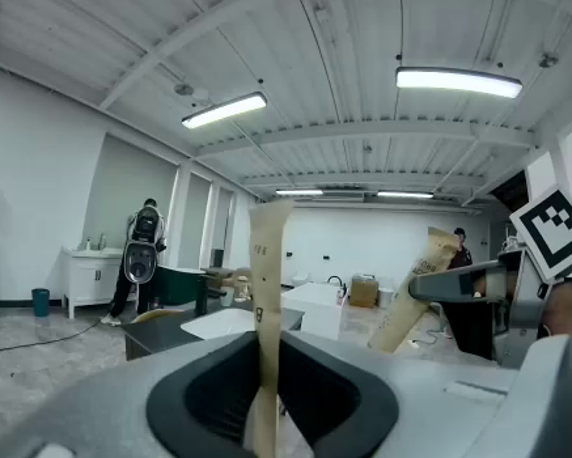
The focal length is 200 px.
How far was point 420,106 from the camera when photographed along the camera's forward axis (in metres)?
1.980

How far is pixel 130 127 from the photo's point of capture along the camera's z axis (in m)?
2.422

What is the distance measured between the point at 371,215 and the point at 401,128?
10.241ft

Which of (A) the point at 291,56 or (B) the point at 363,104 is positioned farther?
(B) the point at 363,104

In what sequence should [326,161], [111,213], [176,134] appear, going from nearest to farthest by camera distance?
[111,213]
[176,134]
[326,161]

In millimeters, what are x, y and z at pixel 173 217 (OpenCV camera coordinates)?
(-2142, -228, 3414)

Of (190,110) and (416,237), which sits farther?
(416,237)

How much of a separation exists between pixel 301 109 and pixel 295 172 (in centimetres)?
213.8

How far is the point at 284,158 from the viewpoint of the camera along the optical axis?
389.3cm

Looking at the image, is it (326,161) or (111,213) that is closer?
(111,213)

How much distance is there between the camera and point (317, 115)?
2491 millimetres

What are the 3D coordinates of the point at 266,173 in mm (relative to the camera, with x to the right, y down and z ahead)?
(-467, -1371, 4741)

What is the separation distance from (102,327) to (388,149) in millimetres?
4739

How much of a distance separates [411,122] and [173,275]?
4040 mm

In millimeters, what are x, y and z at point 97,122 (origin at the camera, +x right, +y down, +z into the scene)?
(-2651, -1593, 1908)

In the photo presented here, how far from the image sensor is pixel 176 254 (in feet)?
11.294

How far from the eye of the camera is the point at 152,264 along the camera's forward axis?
1.986m

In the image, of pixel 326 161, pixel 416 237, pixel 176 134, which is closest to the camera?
pixel 176 134

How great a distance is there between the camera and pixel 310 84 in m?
1.941

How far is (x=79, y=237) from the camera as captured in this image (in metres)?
1.857

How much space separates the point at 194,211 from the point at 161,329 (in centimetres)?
384.8

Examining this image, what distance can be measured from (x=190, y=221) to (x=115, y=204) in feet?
5.401

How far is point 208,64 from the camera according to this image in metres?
1.647
